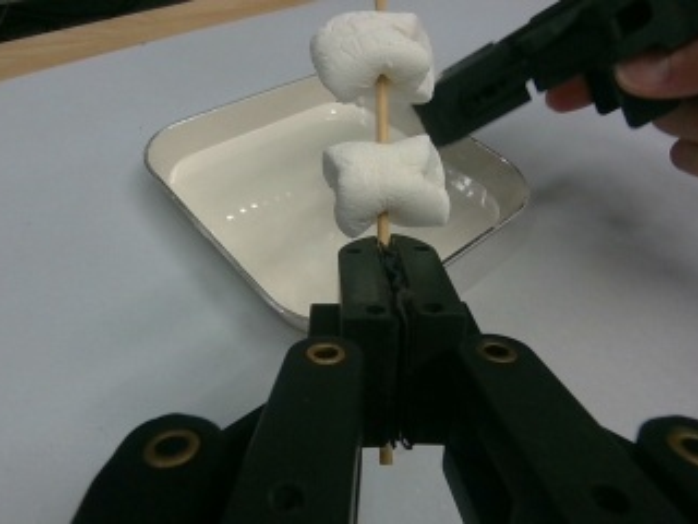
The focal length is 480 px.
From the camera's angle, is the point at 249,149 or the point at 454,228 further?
the point at 249,149

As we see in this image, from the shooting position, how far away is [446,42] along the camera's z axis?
0.379 metres

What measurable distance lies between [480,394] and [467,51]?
364 mm

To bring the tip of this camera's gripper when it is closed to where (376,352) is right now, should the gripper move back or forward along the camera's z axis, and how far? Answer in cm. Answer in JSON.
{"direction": "back", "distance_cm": 3.3}

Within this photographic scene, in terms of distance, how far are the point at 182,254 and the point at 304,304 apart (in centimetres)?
6.2

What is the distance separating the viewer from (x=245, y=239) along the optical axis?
21.9cm

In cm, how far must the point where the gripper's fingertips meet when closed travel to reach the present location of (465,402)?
4.6

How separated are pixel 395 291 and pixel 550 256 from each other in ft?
0.550

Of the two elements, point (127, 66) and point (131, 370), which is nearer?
point (131, 370)

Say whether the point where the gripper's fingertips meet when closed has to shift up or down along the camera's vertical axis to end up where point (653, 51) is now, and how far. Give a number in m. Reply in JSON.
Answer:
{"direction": "up", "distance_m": 0.074}

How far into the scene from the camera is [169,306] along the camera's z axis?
0.193 meters

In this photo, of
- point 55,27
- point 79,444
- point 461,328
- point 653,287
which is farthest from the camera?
point 55,27

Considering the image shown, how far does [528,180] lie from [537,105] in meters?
0.085

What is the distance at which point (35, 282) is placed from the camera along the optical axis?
194 mm

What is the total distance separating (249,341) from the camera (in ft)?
0.610

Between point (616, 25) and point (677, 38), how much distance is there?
1.8 cm

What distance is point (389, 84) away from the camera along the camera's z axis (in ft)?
0.475

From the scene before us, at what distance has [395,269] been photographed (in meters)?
0.100

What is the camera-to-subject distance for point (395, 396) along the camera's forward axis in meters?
0.083

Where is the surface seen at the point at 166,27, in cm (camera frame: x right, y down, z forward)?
(-15.5, -19.9, 39.6)

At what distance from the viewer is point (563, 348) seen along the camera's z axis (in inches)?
7.82

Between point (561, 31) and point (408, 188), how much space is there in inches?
3.32

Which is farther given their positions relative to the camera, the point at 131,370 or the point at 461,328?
the point at 131,370

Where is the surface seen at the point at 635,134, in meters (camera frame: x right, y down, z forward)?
(0.189, -0.084, 0.314)

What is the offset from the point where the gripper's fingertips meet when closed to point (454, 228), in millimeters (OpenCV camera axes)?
(45, -24, 123)

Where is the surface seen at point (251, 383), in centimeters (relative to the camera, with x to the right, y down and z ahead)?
(-3.6, 4.5, 17.5)

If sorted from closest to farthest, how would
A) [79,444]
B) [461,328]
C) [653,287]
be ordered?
[461,328]
[79,444]
[653,287]
